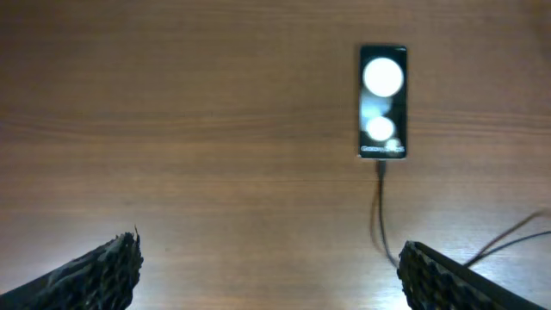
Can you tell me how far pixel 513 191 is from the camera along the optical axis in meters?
0.41

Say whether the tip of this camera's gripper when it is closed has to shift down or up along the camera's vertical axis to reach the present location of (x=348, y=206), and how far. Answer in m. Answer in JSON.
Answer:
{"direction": "down", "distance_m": 0.039}

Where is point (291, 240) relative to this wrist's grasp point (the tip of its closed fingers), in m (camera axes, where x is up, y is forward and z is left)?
(-0.088, 0.305, -0.023)

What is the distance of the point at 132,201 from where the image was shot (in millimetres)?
398

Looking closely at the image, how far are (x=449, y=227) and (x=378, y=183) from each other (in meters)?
0.12

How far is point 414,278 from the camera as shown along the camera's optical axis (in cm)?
9.2

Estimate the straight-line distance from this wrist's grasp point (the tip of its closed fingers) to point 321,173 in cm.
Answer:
31.7

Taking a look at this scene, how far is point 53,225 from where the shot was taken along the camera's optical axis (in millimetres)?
394

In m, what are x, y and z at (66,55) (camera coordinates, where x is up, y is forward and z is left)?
(0.147, 0.406, 0.308)

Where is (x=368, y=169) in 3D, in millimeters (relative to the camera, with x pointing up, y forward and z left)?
(-20, 406, -133)

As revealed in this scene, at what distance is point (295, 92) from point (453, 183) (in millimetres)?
267

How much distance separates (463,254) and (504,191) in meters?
0.11

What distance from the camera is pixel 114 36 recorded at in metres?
0.41

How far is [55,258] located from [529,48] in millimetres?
762

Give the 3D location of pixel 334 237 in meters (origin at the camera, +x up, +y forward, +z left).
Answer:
(-0.117, 0.401, -0.084)

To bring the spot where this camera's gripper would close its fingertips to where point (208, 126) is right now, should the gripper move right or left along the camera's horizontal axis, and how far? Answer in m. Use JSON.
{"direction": "left", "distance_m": 0.097}

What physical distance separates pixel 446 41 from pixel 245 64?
30.4 centimetres

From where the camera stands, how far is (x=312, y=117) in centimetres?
40.8

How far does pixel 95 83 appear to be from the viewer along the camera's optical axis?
40.5 cm

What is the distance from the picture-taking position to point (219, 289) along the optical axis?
1.295 ft

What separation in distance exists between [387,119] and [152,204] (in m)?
0.36

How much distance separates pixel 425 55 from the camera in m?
0.41
